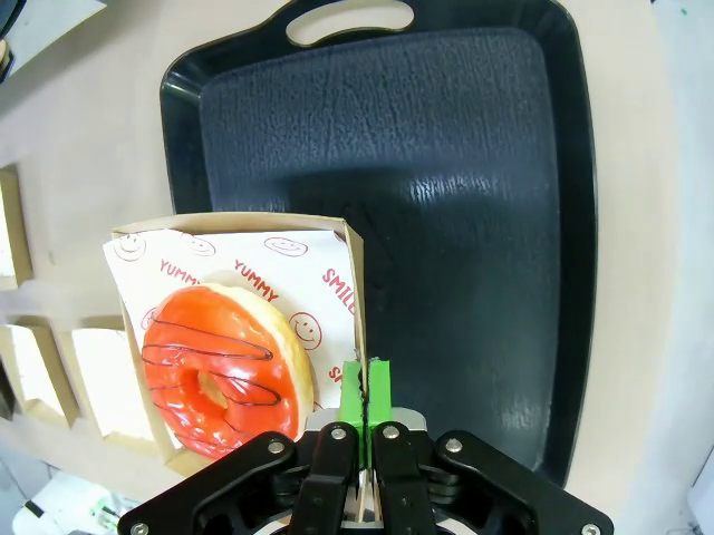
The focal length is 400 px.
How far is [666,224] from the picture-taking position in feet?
0.76

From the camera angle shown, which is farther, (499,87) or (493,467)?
(499,87)

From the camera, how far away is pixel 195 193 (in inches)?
11.25

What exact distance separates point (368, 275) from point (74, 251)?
31.2 cm

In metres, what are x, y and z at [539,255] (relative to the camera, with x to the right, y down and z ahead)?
(0.123, -0.014, 0.255)

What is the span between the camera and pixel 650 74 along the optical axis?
8.01 inches

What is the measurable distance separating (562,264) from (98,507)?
98.4 cm

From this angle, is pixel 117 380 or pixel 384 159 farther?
pixel 117 380

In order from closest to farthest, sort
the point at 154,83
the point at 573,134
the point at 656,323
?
the point at 573,134, the point at 656,323, the point at 154,83

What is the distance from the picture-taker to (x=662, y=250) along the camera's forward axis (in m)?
0.24

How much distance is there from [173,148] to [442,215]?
0.20m

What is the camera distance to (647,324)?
0.830 feet

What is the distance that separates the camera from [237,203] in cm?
28.9

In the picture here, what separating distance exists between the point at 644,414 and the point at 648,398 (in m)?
0.02

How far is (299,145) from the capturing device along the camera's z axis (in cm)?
26.8

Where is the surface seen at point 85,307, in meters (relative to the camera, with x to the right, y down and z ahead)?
(-0.293, 0.033, 0.367)

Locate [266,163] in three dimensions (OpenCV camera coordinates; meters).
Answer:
(-0.065, -0.081, 0.277)

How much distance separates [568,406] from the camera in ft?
0.87

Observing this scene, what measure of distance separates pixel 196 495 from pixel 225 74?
11.08 inches

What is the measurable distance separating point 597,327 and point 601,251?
5.8cm

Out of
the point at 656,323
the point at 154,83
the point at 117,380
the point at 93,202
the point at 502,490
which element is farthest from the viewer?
the point at 117,380

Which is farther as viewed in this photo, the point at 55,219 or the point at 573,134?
the point at 55,219

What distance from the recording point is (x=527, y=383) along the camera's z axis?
28.2 cm
